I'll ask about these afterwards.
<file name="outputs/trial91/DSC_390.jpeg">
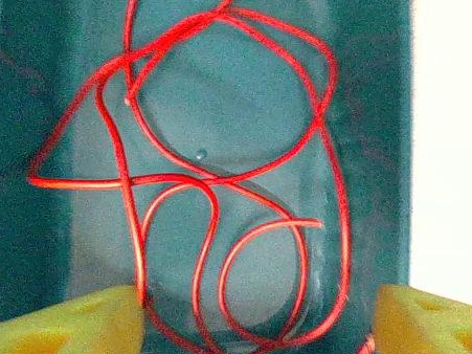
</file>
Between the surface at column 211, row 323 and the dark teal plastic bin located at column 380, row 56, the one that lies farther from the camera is the surface at column 211, row 323.
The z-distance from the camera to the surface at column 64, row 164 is 0.201m.
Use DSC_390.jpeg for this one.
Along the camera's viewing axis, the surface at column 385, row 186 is 0.176m out.
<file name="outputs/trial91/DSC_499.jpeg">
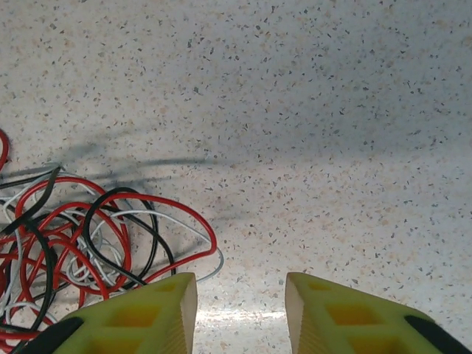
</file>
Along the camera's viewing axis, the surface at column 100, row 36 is 0.199m out.
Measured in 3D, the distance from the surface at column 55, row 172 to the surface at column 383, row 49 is 0.234m.
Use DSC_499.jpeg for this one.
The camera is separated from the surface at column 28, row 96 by 0.203m.
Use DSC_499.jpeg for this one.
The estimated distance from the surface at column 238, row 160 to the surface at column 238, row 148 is 0.008m.
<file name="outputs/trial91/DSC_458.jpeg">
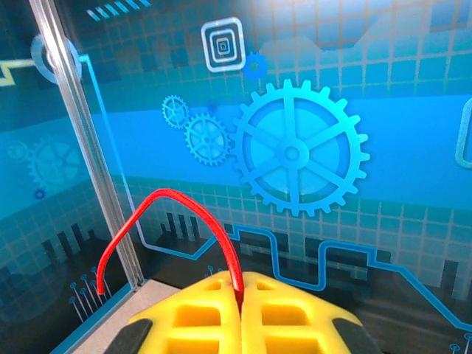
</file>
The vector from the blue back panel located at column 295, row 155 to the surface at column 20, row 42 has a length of 0.700m.
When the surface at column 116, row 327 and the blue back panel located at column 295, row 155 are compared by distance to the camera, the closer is the blue back panel located at column 295, row 155.
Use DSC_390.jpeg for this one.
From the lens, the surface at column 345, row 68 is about 0.209m away.
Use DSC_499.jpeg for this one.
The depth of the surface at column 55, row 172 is 0.192m.
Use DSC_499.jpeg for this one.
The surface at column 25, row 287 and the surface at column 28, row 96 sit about 0.136m from each other.
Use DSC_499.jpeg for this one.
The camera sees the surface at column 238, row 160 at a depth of 0.197m.
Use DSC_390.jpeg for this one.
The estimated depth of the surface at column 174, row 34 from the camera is 0.210m.
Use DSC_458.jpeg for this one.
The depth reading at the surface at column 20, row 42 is 0.682m.
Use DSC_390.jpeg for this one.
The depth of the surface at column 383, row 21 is 0.178m.
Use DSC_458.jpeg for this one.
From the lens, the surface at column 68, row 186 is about 0.816m away.
